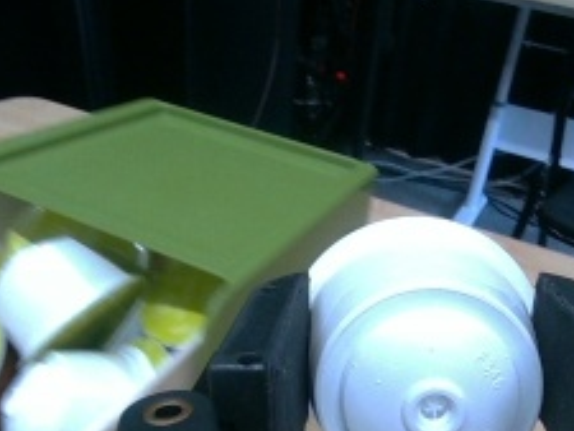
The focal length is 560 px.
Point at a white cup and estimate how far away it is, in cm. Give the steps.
Pixel: (424, 360)
Edges: (312, 358), (536, 352)
Size in pixels = √((536 − 312)² + (358 − 352)²) = 224 px
Real size ≈ 3.5 cm
Depth = focal length × real size / size in pixels = 560 × 3.5 / 224 = 8.8 cm
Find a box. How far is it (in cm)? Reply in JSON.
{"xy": [233, 200], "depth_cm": 22.2}
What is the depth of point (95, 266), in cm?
19.5
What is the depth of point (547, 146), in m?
1.73
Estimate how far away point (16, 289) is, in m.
0.19
